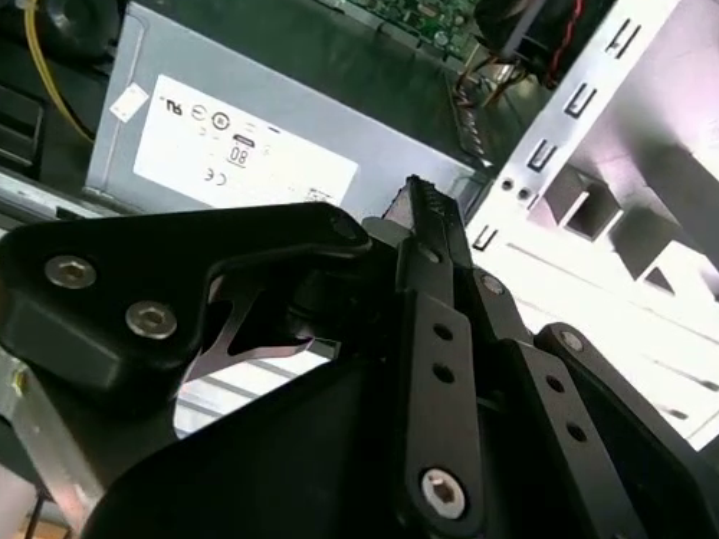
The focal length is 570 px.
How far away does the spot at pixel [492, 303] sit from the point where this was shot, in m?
0.120 meters

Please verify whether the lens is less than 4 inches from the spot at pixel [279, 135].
no

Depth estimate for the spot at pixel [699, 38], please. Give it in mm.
315 millimeters

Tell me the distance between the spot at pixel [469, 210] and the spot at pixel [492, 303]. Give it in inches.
3.9 inches

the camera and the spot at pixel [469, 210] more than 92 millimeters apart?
yes

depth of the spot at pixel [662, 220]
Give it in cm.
36.8 centimeters

